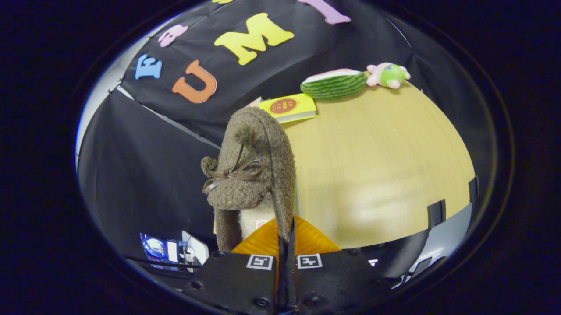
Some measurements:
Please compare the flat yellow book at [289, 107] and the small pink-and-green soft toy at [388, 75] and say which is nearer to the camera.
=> Going with the small pink-and-green soft toy.
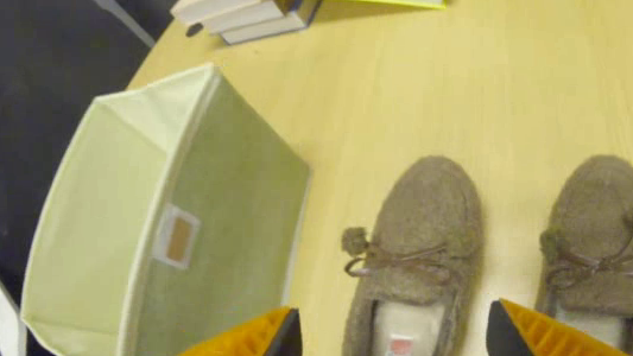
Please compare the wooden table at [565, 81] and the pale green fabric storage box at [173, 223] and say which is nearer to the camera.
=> Going with the pale green fabric storage box.
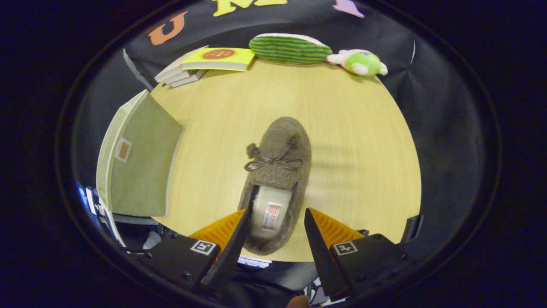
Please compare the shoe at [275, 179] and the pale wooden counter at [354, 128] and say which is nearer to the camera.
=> Going with the shoe.
